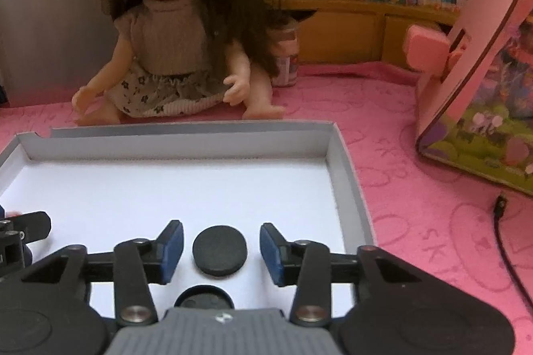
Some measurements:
The real-world width of the black disc is close to 0.033 meters.
